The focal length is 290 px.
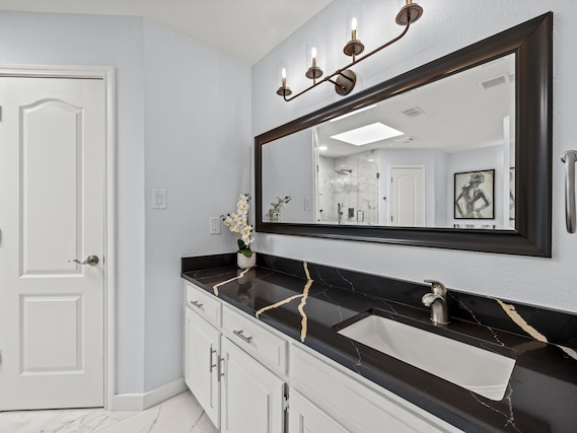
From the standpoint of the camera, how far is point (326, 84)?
165 cm

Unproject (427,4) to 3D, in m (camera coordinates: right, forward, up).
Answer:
(0.58, 1.20, 0.89)

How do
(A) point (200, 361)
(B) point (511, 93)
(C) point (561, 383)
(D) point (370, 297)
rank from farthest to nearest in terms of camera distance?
(A) point (200, 361)
(D) point (370, 297)
(B) point (511, 93)
(C) point (561, 383)

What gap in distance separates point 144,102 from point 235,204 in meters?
0.91

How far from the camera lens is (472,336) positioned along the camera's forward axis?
3.06 feet

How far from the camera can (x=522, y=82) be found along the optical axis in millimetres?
946

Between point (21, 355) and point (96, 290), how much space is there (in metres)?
0.60

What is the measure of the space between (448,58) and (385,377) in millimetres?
1169

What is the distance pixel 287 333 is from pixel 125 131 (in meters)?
1.63

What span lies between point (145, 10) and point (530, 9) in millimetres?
1948

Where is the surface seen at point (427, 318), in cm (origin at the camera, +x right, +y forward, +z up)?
(53, 109, -39)

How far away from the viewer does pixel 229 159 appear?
7.24 feet

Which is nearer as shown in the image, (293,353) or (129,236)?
(293,353)

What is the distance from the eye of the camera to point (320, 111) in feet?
5.46

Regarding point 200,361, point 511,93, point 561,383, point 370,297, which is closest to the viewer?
point 561,383

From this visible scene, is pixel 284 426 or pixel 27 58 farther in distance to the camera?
pixel 27 58

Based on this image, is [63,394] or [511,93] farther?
[63,394]

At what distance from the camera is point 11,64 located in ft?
5.76

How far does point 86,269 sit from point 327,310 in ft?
5.16

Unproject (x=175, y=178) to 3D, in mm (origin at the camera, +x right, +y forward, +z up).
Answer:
(-764, 1956, 255)

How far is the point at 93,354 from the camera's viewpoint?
6.03 ft

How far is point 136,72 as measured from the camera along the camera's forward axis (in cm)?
184

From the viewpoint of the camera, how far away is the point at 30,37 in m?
1.77
